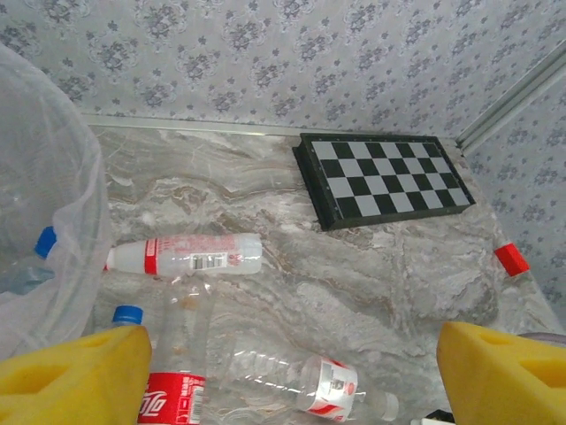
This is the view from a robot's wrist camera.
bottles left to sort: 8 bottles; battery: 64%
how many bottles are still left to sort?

there are 8 bottles left to sort.

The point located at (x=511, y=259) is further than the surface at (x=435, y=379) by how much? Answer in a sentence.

I'd say 0.171 meters.

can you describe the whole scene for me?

several plastic bottles lie on a grey and brown marbled surface, next to a translucent bag on the left. a black and white checkered board is near the back wall, and a small red object is off to the right. two yellow gripper fingers poke in from the bottom corners.

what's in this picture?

a few plastic bottles, a checkered board and a see-through bag sit on a marbled surface, with yellow gripper fingers at the bottom edge.

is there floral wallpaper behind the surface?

yes, the wall has a floral pattern on it.

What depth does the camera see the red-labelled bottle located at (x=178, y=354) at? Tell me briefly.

Roughly 0.413 meters.

